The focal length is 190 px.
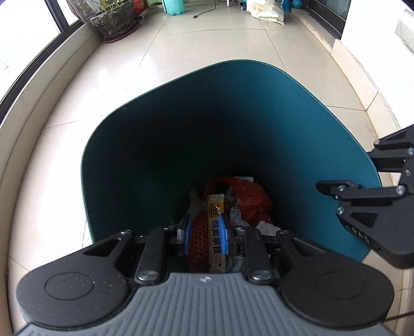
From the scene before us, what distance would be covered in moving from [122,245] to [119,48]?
1074 millimetres

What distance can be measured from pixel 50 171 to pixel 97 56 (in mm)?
712

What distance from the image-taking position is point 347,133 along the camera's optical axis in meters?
0.122

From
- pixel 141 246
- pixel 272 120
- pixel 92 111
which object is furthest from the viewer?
pixel 92 111

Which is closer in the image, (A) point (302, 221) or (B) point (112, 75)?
(A) point (302, 221)

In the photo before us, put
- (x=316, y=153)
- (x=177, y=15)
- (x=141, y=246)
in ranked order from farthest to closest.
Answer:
(x=177, y=15) → (x=316, y=153) → (x=141, y=246)

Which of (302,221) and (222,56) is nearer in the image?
(302,221)

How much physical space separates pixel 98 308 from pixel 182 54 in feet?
2.632

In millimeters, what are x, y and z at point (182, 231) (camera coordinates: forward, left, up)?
(101, 13, -33)

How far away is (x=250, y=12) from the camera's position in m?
0.790

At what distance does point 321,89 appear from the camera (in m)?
0.516

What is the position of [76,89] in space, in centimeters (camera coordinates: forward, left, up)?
(67.6, 60.2, 37.7)

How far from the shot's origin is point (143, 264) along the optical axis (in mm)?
63

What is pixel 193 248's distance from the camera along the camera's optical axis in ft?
0.840

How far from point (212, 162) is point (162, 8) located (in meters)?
1.436

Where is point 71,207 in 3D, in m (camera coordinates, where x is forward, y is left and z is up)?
(0.422, 0.366, -0.100)

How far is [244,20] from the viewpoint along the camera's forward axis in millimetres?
795

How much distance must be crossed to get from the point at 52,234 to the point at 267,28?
121.4cm

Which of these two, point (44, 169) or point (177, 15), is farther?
point (177, 15)

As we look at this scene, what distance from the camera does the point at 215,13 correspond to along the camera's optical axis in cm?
87.4

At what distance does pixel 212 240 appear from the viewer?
0.258 metres

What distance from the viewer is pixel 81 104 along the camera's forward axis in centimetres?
60.9

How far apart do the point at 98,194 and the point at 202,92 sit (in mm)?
144
